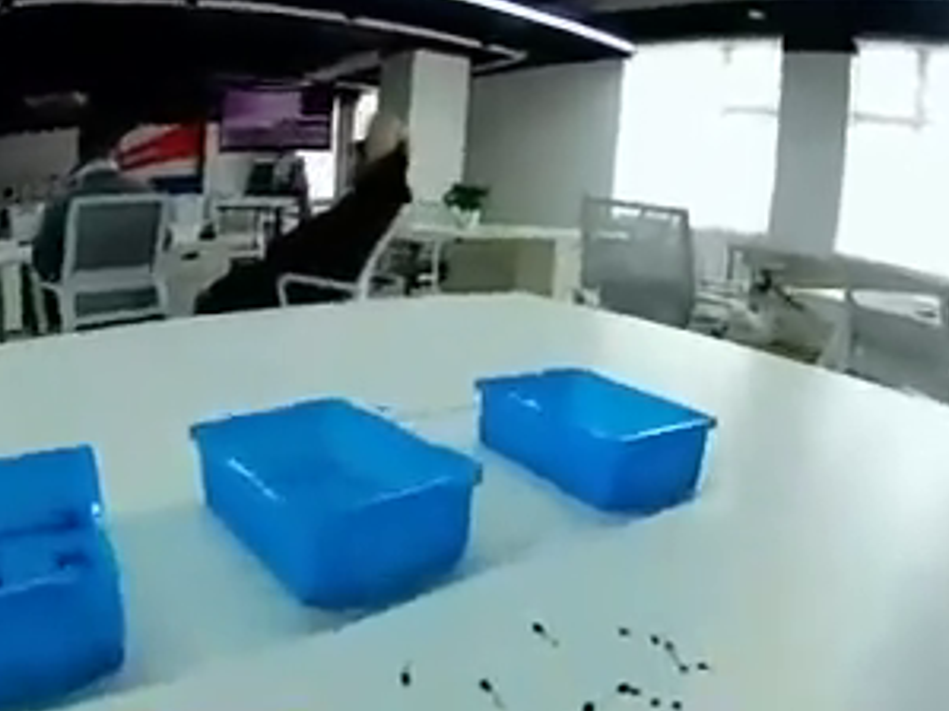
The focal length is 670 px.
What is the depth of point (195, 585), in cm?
33.3
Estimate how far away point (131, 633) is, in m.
0.286
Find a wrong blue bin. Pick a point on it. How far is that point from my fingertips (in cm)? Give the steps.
Where the fingertips would meet: at (468, 686), depth: about 12.4 cm
Wrong blue bin: at (620, 445), depth: about 43.3 cm
Ahead = object depth - fingertip depth = 43.3 - 12.4 = 30.9 cm
Right of the fingertips: about 9.4 cm
Down from the fingertips: about -3.9 cm
Straight-line distance = sqrt(ahead^2 + right^2 + down^2) = sqrt(30.9^2 + 9.4^2 + (-3.9)^2) = 32.5 cm
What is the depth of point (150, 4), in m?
3.474
